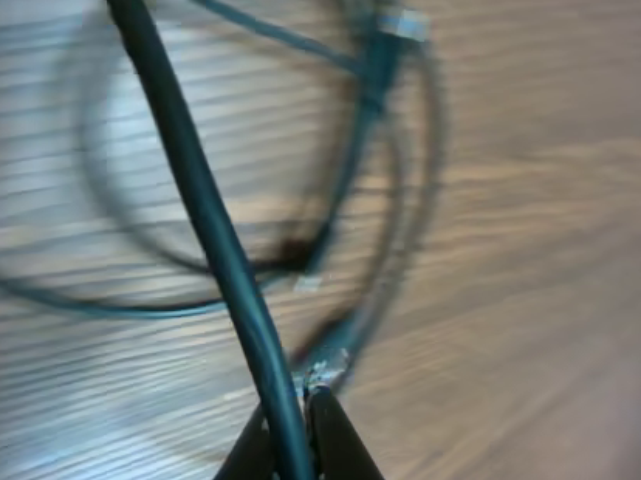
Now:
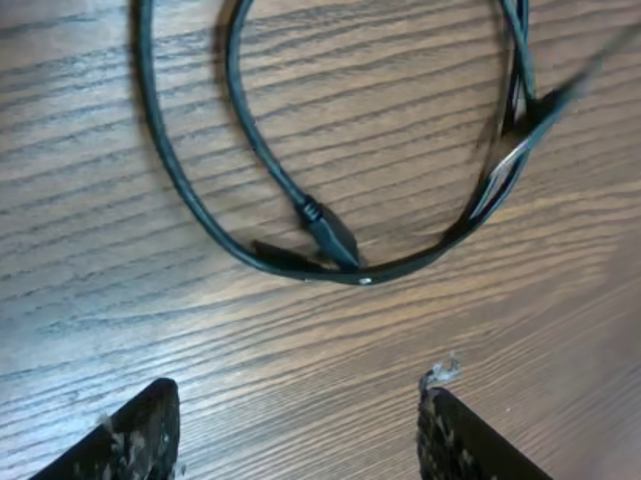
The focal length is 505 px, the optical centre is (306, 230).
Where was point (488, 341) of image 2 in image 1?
[597, 274]
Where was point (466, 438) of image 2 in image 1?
on the gripper
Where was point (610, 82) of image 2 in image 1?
out of view
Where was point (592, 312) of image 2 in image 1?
out of view
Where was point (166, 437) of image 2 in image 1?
on the gripper
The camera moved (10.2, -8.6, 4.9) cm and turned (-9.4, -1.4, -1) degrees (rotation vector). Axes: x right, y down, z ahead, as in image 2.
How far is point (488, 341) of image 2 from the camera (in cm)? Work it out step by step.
In image 1: (597, 274)
Lens distortion: small
Corrected for the turn = (597, 274) rotated by (9.4, 1.4, 1) degrees = (613, 196)
Disparity in y = 196 - 341 = -145 px
Pixels from centre = 196 - 230 = -34 px
Depth = (focal length · move down - pixels from centre · move ahead) / disparity = (505 · (-8.6) - (-34) · 4.9) / (-145) = (-4343 - (-166.6)) / (-145) = -4176.4 / (-145) = 28.8 cm
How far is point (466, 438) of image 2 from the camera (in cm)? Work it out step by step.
In image 1: it moves with the camera, so can't triangulate
Estimated depth ≈ 7.1 cm
